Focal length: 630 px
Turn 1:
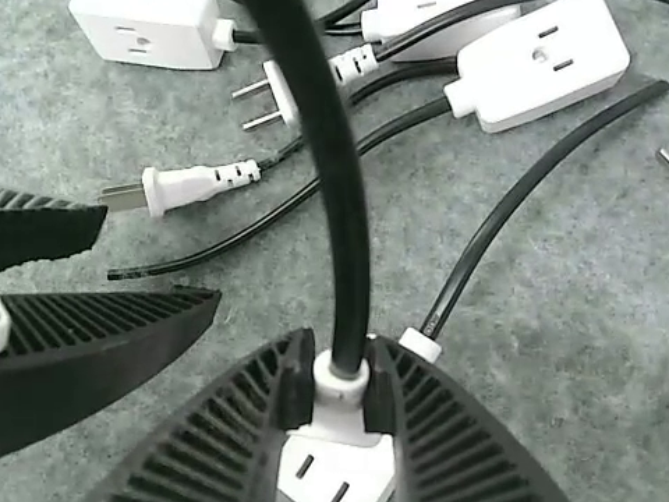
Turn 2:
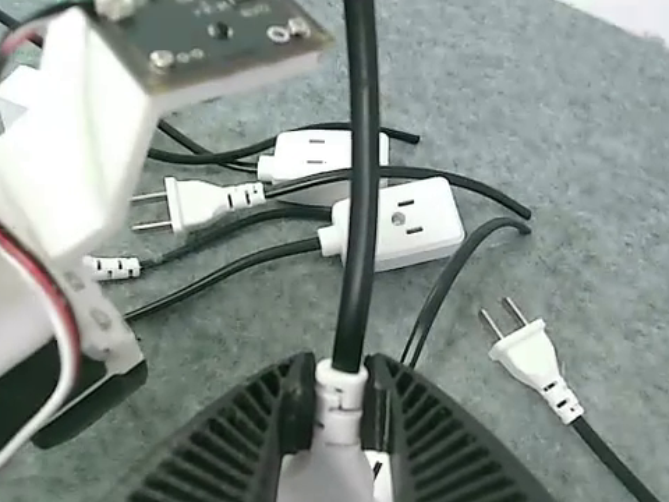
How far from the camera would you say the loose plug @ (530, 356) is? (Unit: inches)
It's about 9.4 inches away.
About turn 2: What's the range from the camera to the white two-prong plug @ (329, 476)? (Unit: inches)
Depth: 5.0 inches.
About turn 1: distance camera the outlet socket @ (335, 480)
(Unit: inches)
6.6 inches.
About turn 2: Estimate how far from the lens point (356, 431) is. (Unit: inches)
Approximately 4.8 inches.
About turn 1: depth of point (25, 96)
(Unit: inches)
It's about 10.6 inches away.
